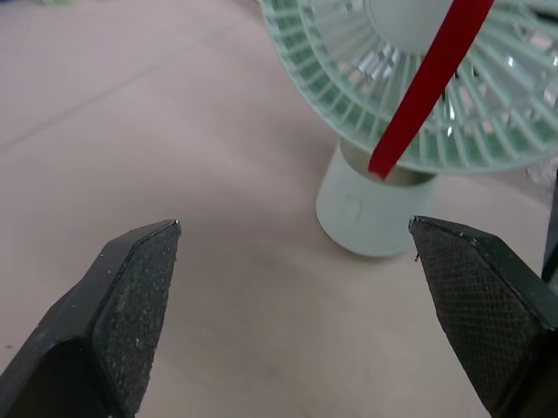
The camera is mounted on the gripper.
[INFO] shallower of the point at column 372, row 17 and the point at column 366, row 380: the point at column 372, row 17
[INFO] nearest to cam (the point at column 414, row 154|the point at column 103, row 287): the point at column 103, row 287
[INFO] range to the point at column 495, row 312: 6.5 cm
